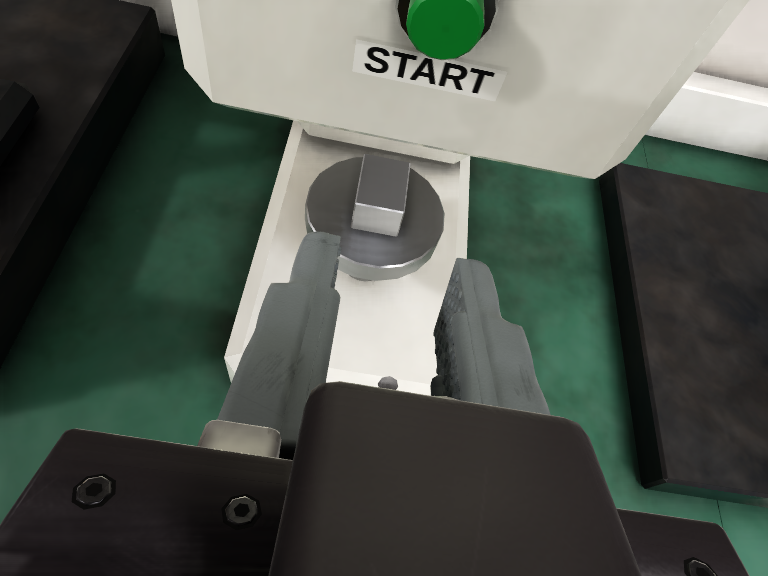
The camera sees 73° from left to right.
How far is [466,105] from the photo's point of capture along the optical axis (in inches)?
7.22

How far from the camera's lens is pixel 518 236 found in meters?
0.638

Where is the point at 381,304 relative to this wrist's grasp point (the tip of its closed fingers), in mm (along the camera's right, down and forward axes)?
(-4, 15, 298)

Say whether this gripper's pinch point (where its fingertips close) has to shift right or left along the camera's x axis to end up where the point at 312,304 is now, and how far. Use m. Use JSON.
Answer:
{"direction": "left", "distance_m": 0.018}

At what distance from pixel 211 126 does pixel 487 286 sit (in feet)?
1.960

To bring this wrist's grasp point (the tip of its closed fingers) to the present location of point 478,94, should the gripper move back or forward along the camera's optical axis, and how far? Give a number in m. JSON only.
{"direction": "forward", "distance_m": 0.020}

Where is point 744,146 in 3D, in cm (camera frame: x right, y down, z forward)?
(53.1, -20.8, 76.9)

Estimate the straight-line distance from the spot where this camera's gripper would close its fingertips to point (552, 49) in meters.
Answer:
0.089

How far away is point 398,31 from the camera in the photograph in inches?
6.40

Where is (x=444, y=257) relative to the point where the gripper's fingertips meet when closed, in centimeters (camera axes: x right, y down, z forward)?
(5.5, -2.8, 33.4)

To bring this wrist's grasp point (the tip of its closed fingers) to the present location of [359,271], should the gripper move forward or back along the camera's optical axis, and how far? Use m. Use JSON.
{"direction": "forward", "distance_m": 0.228}

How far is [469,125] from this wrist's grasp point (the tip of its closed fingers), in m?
0.073

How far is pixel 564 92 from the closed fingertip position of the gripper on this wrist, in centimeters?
8.9

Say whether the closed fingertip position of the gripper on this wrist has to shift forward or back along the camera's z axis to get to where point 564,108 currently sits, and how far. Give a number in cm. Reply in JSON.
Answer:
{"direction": "forward", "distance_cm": 2.2}

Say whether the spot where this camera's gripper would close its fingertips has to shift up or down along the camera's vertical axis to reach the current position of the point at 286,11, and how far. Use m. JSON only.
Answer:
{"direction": "up", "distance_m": 0.084}

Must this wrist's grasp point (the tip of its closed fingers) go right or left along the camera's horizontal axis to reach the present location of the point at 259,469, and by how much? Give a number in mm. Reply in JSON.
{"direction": "left", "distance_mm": 19}

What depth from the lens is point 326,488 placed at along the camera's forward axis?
0.045 meters

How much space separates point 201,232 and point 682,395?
524mm

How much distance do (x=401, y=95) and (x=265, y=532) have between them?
0.510 ft

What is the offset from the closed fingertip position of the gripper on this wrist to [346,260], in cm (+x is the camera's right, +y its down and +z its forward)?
(-2.9, -1.9, 22.2)
